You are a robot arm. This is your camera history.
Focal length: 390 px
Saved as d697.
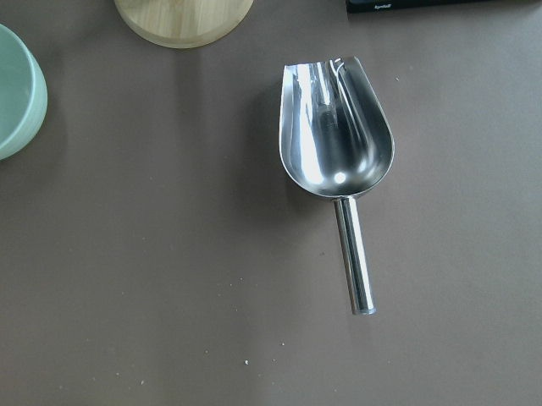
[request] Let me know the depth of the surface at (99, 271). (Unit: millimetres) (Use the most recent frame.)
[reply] 373 mm
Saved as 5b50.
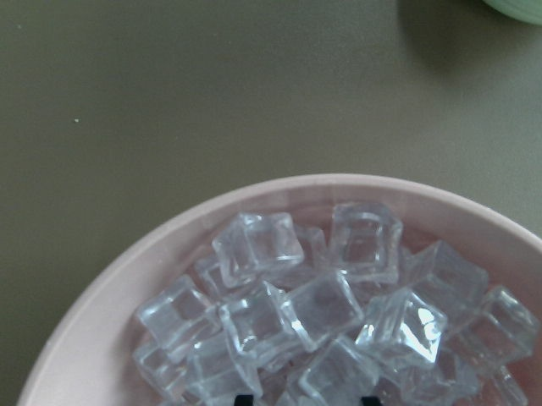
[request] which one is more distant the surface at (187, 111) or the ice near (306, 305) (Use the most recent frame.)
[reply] the surface at (187, 111)
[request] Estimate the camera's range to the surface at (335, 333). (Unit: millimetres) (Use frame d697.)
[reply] 357 mm
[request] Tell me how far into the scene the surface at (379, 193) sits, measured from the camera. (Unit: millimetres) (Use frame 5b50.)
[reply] 130 mm
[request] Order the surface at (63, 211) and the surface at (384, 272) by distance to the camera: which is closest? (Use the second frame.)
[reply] the surface at (384, 272)
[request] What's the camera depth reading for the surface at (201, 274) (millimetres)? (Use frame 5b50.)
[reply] 151 mm
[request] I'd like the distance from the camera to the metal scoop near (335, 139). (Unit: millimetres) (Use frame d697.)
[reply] 356 mm
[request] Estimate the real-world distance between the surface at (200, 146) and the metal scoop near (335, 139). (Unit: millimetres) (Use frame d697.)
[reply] 131 mm
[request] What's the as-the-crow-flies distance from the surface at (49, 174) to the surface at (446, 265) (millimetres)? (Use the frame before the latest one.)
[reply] 390 mm
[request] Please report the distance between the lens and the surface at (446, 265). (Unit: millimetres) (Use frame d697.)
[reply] 359 mm
